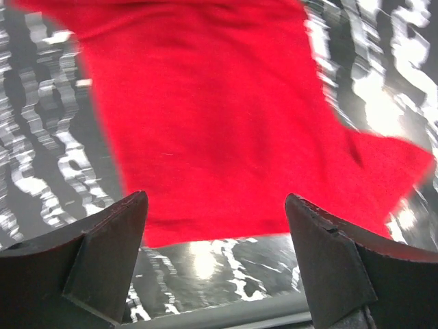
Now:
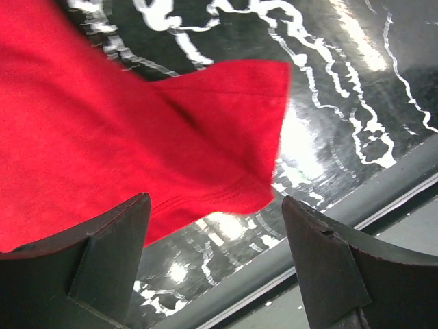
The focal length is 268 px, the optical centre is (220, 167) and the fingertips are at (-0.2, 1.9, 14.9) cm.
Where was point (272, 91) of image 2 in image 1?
[414, 167]
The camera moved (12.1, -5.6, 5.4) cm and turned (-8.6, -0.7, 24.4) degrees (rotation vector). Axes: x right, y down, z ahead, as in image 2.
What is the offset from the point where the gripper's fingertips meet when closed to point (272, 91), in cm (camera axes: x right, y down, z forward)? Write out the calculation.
In image 1: (414, 167)
Lens distortion: small
Without the rotation = (414, 167) rotated by (8.6, 0.7, -24.4) degrees = (399, 42)
Shift in x = 399 - 272 = 127 px
Pixels from centre = 399 - 220 = 179 px
Depth = (focal length × move right - pixels from centre × move ahead) / shift = (268 × 12.1 - 179 × 5.4) / 127 = (3242.8 - 966.6) / 127 = 2276.2 / 127 = 17.9 cm
Right of the camera = (x - centre x) × depth / focal length = (272 - 220) × 17.9 / 268 = 3.5 cm
Down from the camera = (y - centre y) × depth / focal length = (91 - 167) × 17.9 / 268 = -5.1 cm
Offset = (right, down, depth) - fingertips = (3.5, -5.1, 17.9) - (-0.2, 1.9, 14.9) = (3.7, -7.0, 3.0) cm
Would the fingertips close on that exact spot? no
